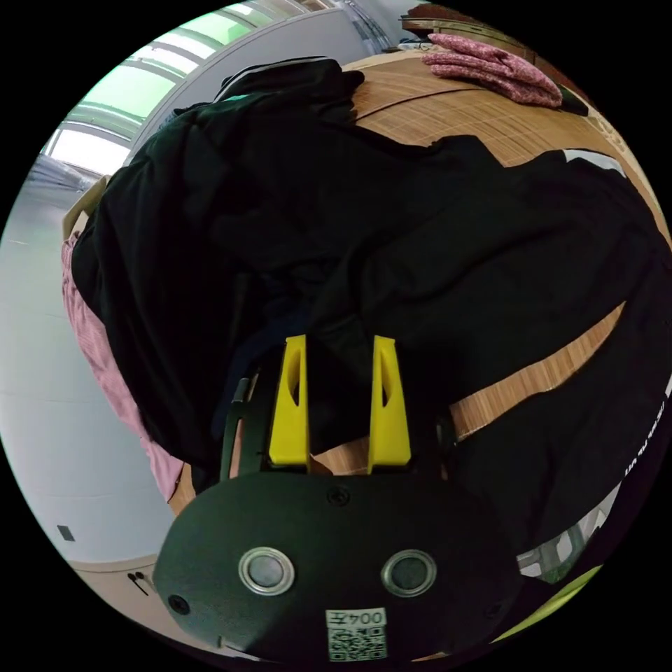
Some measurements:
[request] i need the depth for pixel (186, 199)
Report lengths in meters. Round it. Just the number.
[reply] 0.15
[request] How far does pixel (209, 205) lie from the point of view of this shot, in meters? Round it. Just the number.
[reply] 0.16
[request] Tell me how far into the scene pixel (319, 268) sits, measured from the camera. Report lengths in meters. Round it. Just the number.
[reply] 0.27
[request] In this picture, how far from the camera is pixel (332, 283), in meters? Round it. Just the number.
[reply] 0.28
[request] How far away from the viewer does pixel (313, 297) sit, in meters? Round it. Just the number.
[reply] 0.28
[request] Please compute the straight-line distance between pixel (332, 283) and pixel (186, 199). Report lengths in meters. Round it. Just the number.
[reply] 0.22
